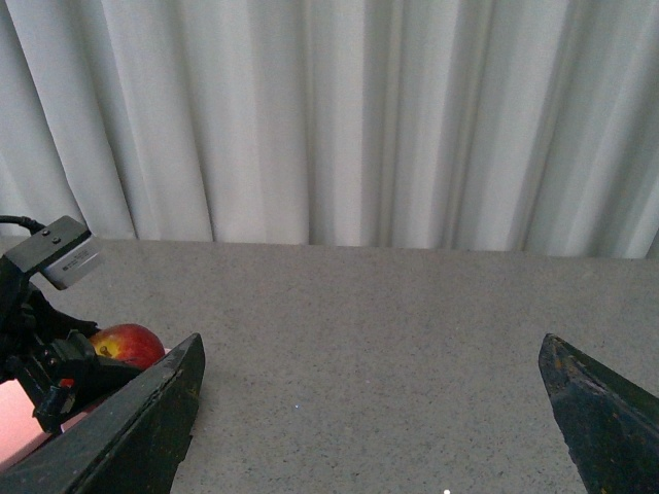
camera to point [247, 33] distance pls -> 55.2 cm
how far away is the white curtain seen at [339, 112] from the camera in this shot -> 62.8 cm
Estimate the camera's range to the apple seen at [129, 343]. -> 35.6 cm
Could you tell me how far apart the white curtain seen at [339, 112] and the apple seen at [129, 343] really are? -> 44.3 cm
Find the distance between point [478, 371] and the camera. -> 47.1 cm
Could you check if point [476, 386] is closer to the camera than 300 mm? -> Nope
